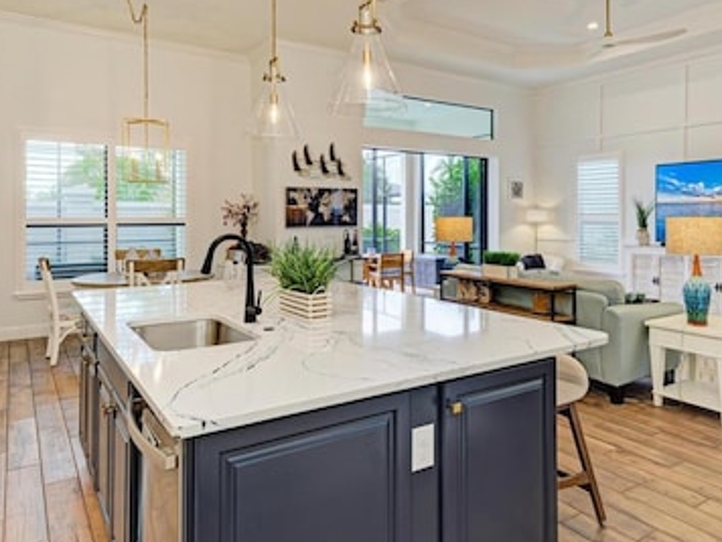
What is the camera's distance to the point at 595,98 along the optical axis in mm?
8264

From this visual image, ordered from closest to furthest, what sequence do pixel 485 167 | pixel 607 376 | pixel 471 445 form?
pixel 471 445 < pixel 607 376 < pixel 485 167

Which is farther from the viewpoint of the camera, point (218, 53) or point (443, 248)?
point (443, 248)

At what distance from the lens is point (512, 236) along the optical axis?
366 inches

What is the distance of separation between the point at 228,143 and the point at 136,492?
236 inches

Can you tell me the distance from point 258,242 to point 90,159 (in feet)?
6.84

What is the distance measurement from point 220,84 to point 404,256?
11.2ft

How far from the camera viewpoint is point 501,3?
616 cm

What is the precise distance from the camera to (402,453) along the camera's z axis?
1802 millimetres

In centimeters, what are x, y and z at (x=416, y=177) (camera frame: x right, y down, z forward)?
(109, -178, 1076)

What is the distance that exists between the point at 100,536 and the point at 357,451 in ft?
5.64

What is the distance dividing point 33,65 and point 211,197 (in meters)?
2.34

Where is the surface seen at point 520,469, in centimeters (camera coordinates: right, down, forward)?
(57, 69, 208)

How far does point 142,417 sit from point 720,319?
4.00m

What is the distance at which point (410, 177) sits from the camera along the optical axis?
10.8 m

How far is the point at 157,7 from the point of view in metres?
5.85

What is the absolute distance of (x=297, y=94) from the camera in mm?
7083

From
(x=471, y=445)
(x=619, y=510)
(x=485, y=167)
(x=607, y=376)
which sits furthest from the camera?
(x=485, y=167)

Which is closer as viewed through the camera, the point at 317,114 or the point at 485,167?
the point at 317,114

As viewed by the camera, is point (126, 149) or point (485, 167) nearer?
point (126, 149)

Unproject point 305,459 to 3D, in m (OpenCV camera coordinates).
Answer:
(-0.14, 0.50, 1.65)

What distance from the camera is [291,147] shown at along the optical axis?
7042 millimetres

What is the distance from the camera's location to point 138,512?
208 centimetres
